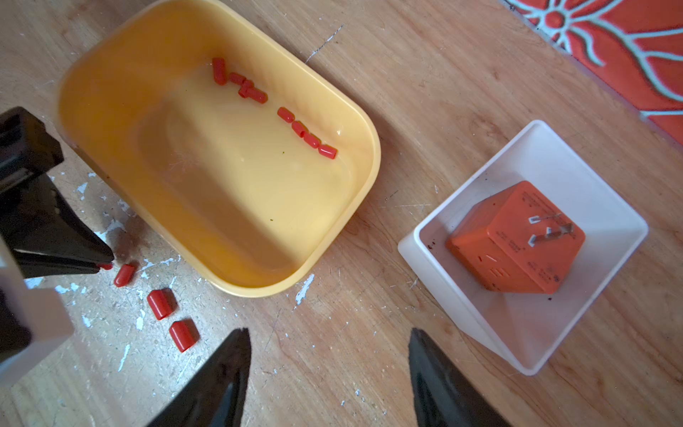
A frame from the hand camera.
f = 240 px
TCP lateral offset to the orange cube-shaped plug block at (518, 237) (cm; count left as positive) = -13.4
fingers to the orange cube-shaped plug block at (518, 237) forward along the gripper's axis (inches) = 3.4
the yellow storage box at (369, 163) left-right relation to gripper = right
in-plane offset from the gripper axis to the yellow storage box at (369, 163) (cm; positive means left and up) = (-2.8, 2.8)
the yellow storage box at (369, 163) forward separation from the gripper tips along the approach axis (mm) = 140
